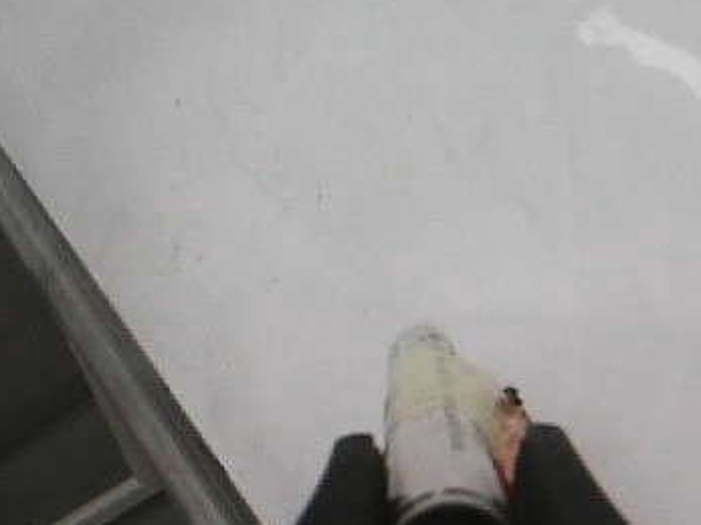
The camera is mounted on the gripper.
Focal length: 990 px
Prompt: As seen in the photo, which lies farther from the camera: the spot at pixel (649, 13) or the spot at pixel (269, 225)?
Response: spot at pixel (269, 225)

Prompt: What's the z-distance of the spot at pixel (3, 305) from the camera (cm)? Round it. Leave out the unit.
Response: 119

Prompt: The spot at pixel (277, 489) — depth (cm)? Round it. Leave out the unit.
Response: 27

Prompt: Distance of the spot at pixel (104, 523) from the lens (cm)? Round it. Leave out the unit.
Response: 128

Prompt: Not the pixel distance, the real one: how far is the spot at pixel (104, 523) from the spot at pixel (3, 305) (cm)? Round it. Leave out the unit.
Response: 30

